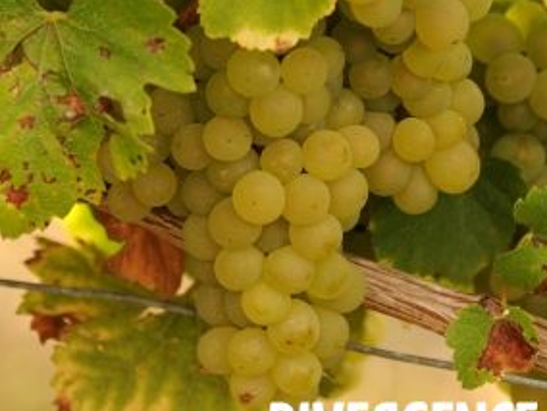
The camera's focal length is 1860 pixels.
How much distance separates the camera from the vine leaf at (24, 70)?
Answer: 52.1 cm
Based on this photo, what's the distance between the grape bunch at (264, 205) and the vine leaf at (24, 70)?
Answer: 7.8 cm
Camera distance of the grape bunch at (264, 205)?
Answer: 52.7 cm
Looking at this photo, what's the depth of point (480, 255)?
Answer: 59.6 cm
